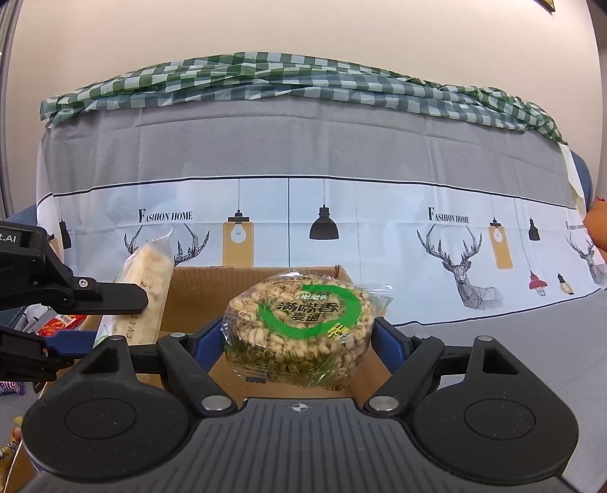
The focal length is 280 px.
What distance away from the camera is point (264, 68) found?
1.644 feet

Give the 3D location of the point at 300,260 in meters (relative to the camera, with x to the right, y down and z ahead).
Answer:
(-0.001, 0.011, 0.542)

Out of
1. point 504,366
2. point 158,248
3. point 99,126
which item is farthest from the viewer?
point 99,126

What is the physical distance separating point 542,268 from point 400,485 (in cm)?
81.8

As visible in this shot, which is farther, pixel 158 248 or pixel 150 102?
pixel 150 102

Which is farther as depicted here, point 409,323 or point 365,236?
point 365,236

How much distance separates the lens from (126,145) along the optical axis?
478 millimetres

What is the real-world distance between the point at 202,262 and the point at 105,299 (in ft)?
1.362

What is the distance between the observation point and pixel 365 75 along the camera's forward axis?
20.92 inches

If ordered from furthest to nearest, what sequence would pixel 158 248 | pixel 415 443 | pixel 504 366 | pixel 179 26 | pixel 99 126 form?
1. pixel 179 26
2. pixel 99 126
3. pixel 158 248
4. pixel 504 366
5. pixel 415 443

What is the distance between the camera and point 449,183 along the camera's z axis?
1.894ft

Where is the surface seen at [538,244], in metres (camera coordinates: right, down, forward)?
(0.662, -0.028, 0.583)

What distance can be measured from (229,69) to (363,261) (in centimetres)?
47.3

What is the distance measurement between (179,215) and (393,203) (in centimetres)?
43.2

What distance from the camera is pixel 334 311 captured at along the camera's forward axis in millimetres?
123

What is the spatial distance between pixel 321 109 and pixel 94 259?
1.883ft

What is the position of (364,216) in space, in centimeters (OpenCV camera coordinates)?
(12.6, -7.6, 55.3)

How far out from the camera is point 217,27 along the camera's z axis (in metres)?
0.543

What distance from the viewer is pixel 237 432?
0.047 meters

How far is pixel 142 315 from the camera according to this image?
0.139 meters

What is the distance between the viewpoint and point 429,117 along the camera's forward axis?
0.567 m

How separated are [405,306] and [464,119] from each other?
1.630 ft

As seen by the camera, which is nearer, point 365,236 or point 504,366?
point 504,366
